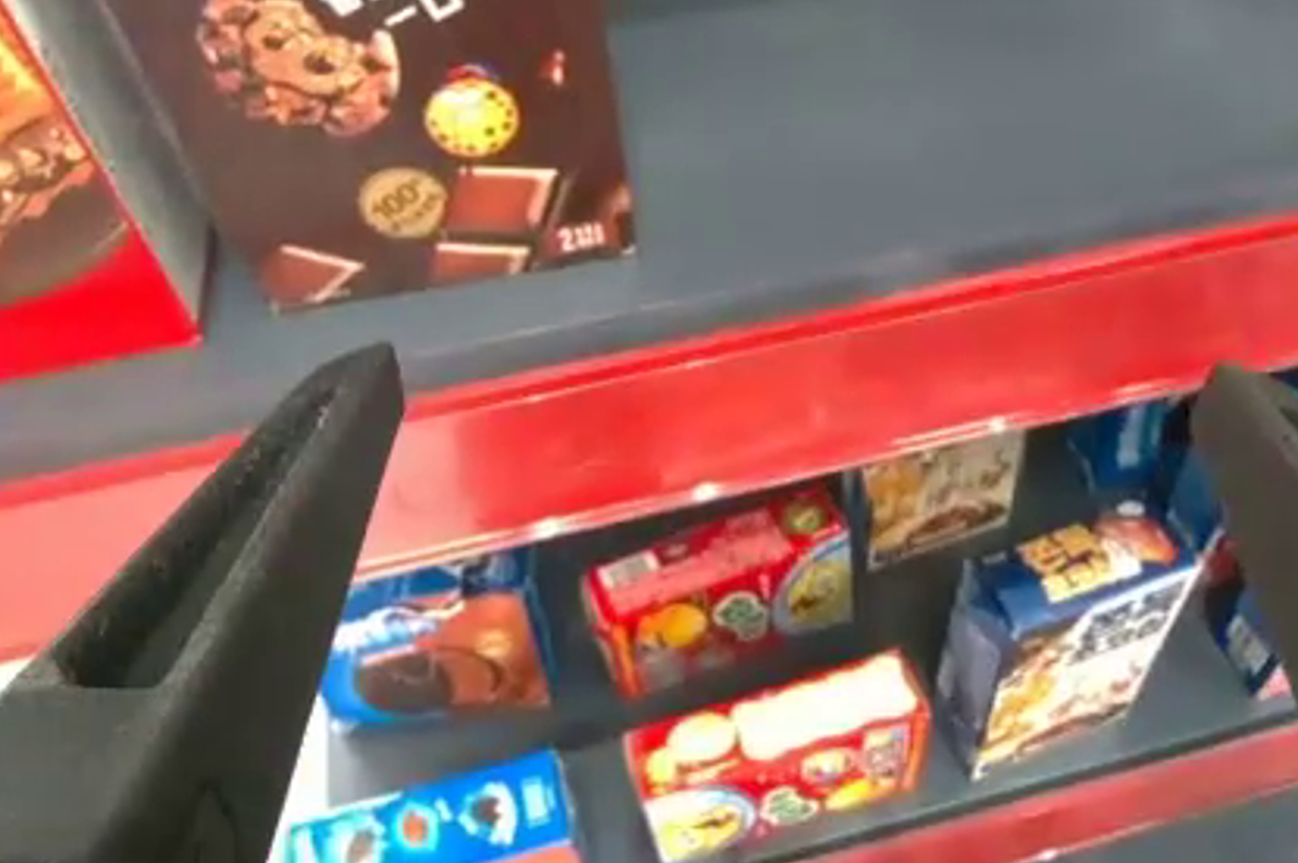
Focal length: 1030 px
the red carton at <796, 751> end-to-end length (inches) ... 5.8
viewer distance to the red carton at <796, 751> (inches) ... 19.3
